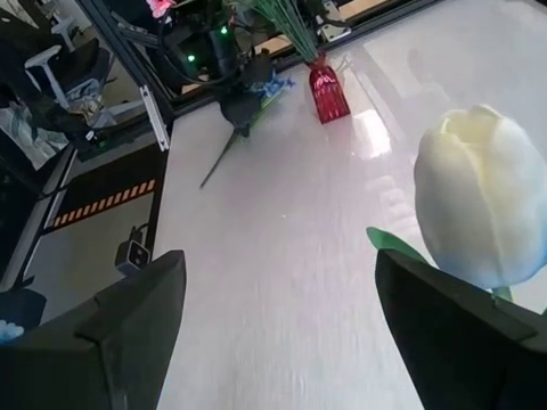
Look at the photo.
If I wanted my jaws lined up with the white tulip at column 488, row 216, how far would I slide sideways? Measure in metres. Something like 0.044 m to the right.
